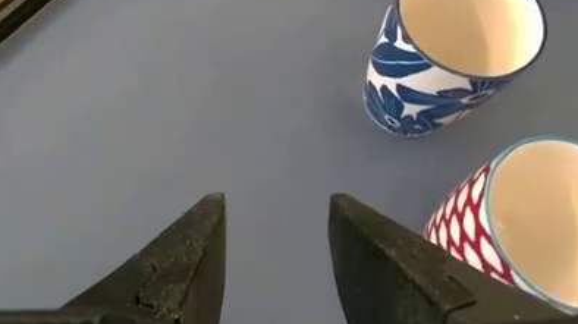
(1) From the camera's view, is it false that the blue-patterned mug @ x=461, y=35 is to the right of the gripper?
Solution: No
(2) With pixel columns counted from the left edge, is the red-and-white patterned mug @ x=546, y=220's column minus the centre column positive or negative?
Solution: Positive
